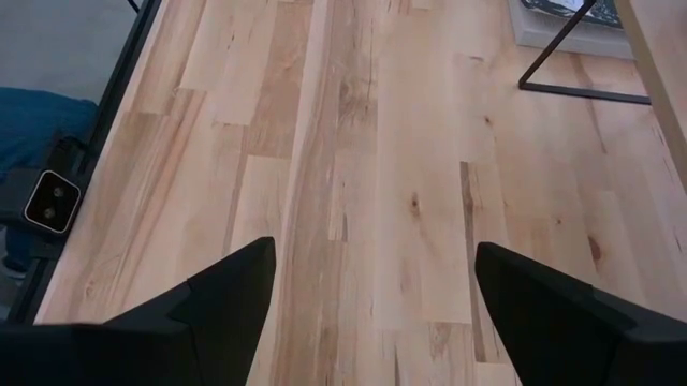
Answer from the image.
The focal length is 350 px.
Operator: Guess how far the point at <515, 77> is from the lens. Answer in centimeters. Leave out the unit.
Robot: 43.6
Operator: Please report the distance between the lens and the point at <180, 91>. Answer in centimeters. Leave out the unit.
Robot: 37.7
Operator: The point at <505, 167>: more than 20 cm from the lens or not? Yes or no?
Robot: yes
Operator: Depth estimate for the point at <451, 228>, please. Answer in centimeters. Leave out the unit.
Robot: 34.5
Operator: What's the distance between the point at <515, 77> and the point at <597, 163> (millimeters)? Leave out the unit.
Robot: 140
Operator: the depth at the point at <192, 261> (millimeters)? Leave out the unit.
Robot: 308
